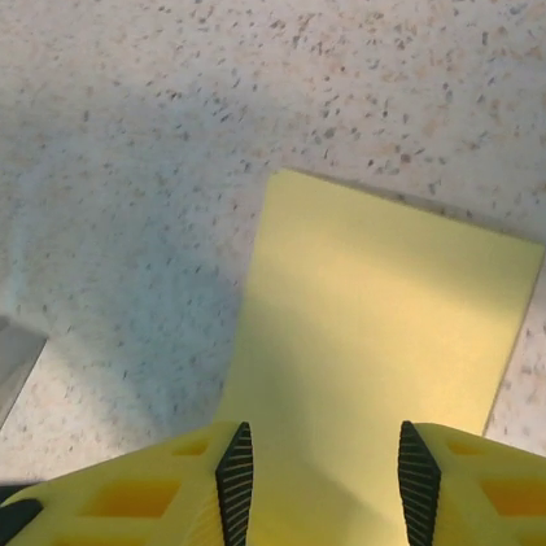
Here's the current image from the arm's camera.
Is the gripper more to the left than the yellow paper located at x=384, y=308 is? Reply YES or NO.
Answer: YES
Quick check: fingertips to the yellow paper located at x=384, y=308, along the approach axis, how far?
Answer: 2.7 in
